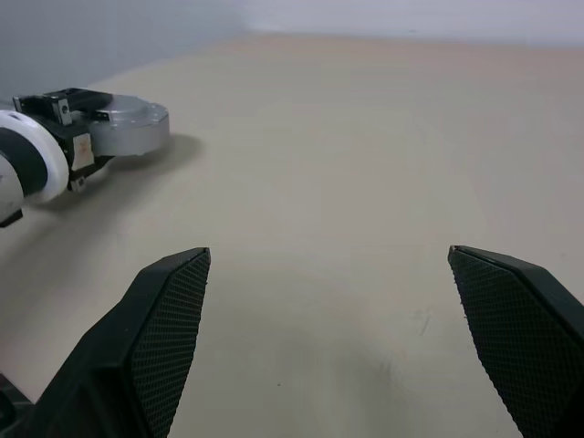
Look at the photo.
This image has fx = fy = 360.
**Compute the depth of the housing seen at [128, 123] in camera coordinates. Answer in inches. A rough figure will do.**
Close to 11 inches.

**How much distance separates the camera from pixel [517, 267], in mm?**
About 76 millimetres from the camera.

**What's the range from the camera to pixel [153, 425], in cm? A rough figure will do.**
That's 6 centimetres.

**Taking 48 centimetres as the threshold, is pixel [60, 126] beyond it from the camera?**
no

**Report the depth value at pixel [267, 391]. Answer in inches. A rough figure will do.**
Around 6 inches.

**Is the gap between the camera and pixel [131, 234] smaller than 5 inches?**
no

